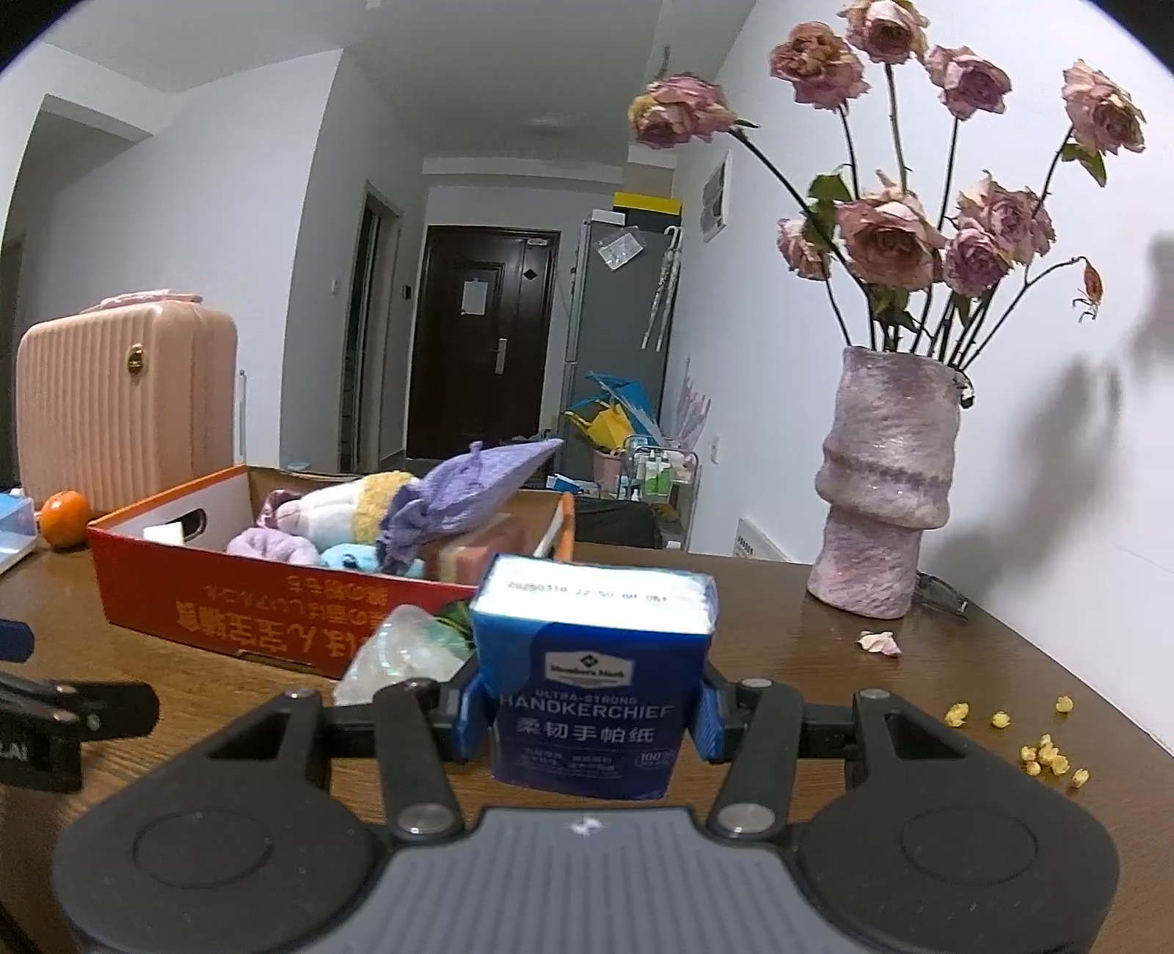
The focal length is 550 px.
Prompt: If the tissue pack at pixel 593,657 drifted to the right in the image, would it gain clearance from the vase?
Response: no

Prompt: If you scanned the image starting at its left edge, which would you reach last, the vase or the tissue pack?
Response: the vase

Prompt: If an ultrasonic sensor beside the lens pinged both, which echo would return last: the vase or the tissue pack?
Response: the vase

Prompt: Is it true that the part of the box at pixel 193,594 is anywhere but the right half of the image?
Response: yes

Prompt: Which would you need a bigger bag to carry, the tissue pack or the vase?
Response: the vase

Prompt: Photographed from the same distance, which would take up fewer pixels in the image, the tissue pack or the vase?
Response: the tissue pack

